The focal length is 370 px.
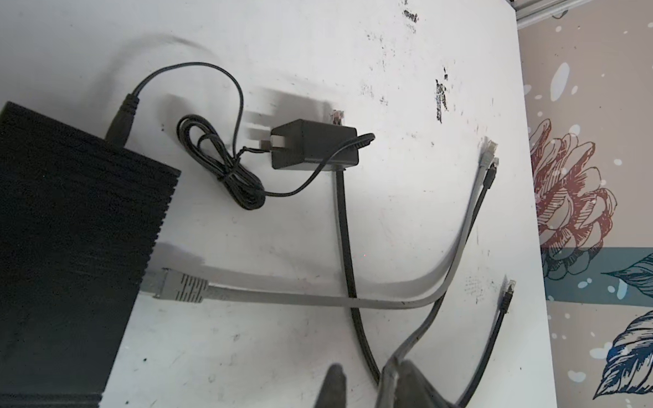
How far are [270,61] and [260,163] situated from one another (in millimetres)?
68

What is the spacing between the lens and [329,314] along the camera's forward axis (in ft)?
0.91

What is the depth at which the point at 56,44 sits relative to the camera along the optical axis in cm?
17.9

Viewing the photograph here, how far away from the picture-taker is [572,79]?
0.60 metres

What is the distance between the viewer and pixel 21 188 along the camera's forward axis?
0.15 m

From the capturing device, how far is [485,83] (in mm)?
494

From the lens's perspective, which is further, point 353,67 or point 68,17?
point 353,67

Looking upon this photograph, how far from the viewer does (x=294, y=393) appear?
0.830ft

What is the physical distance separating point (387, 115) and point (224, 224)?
0.18 m

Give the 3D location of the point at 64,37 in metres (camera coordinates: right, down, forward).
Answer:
(-0.120, -0.073, 0.181)

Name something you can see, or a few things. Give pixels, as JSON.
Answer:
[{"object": "gray cable", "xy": [412, 303]}]

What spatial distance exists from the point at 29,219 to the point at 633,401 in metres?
0.75

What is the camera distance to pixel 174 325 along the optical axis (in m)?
0.21

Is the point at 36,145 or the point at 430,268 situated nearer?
the point at 36,145

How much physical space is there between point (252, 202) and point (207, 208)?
25 millimetres

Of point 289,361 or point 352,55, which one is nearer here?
point 289,361

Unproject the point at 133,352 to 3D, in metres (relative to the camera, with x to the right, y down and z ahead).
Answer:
(-0.089, 0.064, 0.195)

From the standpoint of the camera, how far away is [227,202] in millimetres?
230
